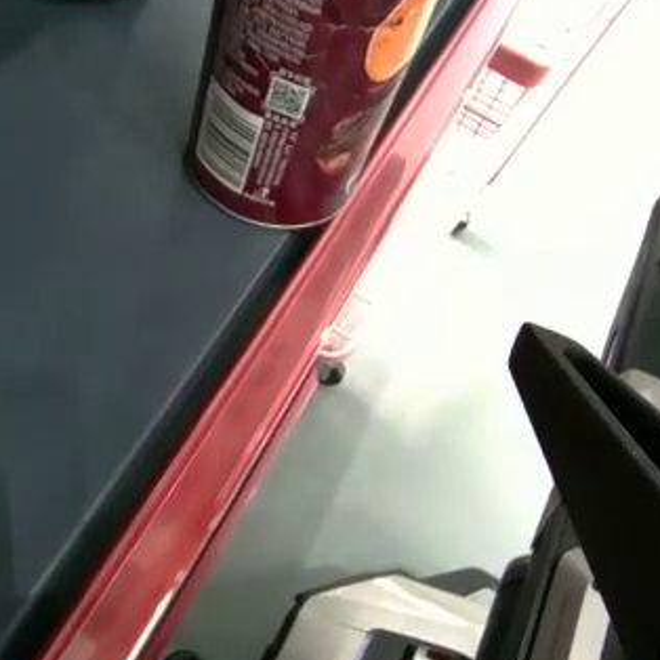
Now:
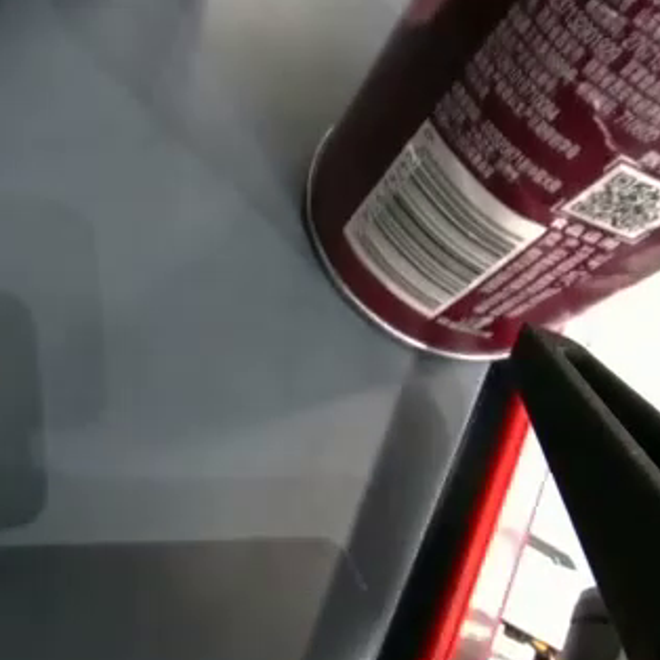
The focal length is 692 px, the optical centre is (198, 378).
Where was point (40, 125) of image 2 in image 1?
[36, 105]
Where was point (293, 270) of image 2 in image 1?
[171, 178]
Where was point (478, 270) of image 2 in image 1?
[248, 152]
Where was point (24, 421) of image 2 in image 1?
[12, 237]
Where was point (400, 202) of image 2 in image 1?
[211, 124]
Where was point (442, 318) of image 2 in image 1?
[245, 193]
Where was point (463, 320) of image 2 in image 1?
[255, 192]
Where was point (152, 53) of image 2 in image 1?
[103, 74]
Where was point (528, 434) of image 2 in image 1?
[306, 269]
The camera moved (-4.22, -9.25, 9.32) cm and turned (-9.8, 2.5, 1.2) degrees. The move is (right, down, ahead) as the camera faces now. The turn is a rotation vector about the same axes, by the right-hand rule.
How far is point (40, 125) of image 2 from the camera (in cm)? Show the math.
Match in image 1: (36, 105)
Lens distortion: small
With the camera's turn undone = (36, 105) rotated by (9.8, -2.5, -1.2) degrees = (-20, -43)
Disparity in y = -43 - 125 = -168 px
Pixels from centre = -43 - 378 = -421 px
Depth = (focal length × move down - pixels from centre × move ahead) / disparity = (692 × (-9.25) - (-421) × 9.32) / (-168) = (-6401 - (-3923.72)) / (-168) = -2477.28 / (-168) = 14.7 cm
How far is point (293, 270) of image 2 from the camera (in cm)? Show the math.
Match in image 1: (171, 178)
Lens distortion: small
With the camera's turn undone = (171, 178) rotated by (9.8, -2.5, -1.2) degrees = (132, 42)
Disparity in y = 42 - 270 = -228 px
Pixels from centre = 42 - 378 = -336 px
Depth = (focal length × move down - pixels from centre × move ahead) / disparity = (692 × (-9.25) - (-336) × 9.32) / (-228) = (-6401 - (-3131.52)) / (-228) = -3269.48 / (-228) = 14.3 cm
